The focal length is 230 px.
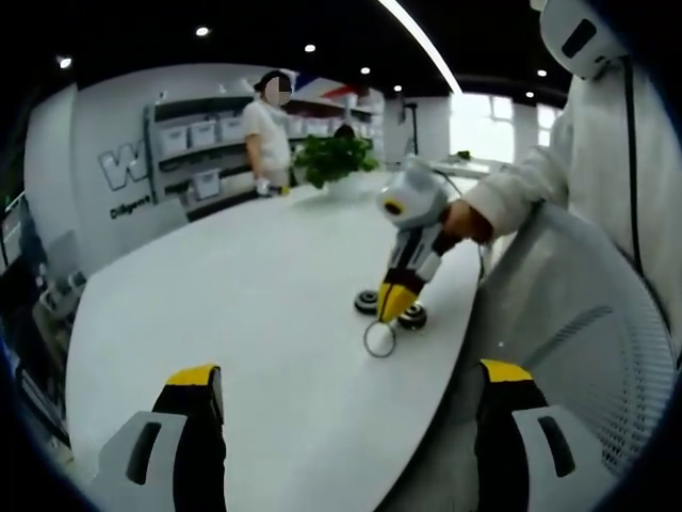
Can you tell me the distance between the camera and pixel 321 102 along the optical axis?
2.670 meters

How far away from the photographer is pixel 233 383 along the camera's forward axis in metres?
0.217

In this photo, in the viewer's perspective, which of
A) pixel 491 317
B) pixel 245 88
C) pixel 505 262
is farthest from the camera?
pixel 245 88

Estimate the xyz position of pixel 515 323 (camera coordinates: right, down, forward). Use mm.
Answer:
(202, 74, 209)

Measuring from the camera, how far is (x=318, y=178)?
898mm

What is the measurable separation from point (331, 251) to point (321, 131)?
9.527ft

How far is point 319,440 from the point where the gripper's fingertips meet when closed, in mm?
121

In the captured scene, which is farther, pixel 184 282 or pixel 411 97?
pixel 411 97

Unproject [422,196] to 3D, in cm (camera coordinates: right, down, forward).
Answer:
(8.6, -7.4, 23.9)

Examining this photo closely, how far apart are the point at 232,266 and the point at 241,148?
2.659 metres

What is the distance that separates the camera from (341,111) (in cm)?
323.9

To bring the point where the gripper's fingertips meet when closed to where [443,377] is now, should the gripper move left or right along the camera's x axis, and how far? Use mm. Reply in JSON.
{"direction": "right", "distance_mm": 106}

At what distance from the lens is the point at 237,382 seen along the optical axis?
219mm

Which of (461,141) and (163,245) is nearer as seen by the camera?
(163,245)

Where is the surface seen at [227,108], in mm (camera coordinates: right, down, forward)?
(-1394, -1802, 1940)

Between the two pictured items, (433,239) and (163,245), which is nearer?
(433,239)

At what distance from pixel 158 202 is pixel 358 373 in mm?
2670

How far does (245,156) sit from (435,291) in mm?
2975

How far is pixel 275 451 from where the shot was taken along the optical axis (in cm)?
14.8

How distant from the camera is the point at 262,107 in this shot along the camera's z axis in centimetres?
115.3

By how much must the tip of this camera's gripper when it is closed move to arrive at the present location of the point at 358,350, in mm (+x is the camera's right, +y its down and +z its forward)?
(12, 50, 149)

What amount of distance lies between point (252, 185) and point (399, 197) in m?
2.601

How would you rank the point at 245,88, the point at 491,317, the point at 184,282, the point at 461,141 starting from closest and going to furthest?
the point at 491,317, the point at 184,282, the point at 245,88, the point at 461,141

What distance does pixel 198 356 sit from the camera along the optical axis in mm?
248

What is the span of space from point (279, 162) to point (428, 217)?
52.25 inches

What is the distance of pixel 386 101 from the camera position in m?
4.496

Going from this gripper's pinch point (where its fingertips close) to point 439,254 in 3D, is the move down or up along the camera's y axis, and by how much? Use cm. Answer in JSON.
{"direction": "up", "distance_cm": 6.7}
